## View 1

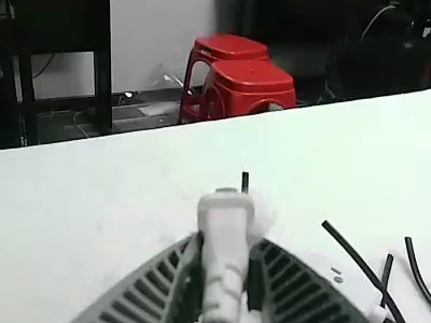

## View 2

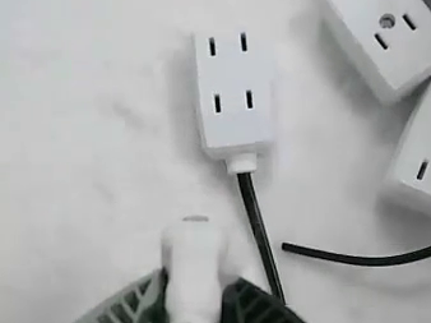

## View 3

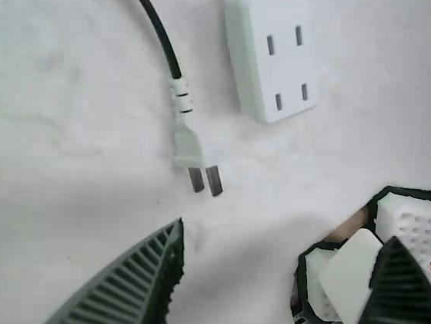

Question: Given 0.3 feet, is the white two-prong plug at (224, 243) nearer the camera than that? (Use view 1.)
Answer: no

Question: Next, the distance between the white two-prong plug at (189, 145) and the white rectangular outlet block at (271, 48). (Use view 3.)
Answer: 0.2 feet

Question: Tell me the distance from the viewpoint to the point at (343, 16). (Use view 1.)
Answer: 8.4 feet

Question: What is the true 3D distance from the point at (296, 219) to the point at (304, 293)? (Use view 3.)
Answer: 0.2 feet

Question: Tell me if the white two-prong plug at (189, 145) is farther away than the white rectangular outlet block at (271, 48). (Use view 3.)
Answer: yes

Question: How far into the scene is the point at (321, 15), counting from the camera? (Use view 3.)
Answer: 0.5 feet

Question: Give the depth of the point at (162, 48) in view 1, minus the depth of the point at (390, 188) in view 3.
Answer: 6.9 feet

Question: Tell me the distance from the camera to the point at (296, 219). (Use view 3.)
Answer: 0.7 feet

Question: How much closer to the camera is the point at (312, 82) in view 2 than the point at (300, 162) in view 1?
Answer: 0.8 feet

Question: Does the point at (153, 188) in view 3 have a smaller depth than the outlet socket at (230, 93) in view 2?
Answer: yes

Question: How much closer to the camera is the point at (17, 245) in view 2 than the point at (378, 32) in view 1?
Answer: 6.3 feet

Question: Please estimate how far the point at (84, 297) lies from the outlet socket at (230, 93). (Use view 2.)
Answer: 0.3 feet

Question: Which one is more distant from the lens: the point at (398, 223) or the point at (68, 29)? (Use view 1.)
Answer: the point at (68, 29)

